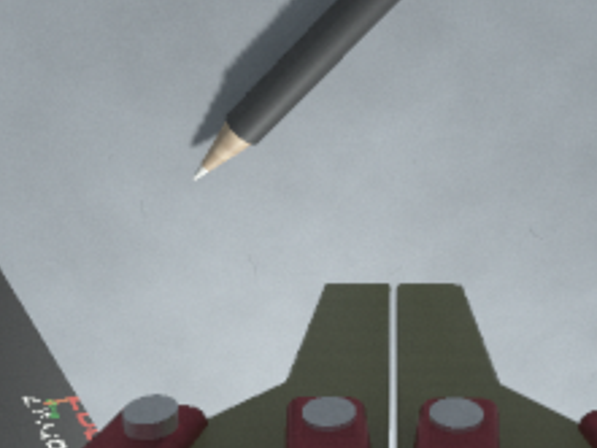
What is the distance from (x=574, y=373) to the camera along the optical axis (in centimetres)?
30.9

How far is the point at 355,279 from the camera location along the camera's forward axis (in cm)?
27.7

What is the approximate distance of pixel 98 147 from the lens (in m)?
0.24

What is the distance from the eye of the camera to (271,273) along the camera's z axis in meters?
0.27

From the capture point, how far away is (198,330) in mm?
288

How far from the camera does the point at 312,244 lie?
10.53 inches

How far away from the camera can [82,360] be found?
29.3 cm
